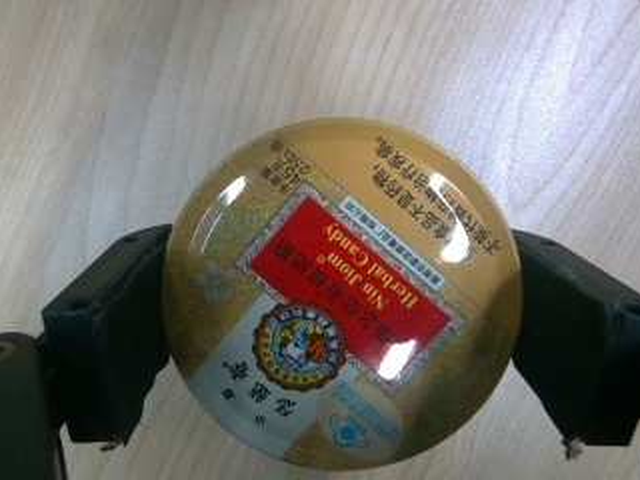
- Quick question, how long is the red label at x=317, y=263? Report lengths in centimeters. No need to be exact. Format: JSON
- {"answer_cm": 4}
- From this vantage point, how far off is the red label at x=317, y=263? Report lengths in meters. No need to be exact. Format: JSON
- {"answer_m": 0.08}
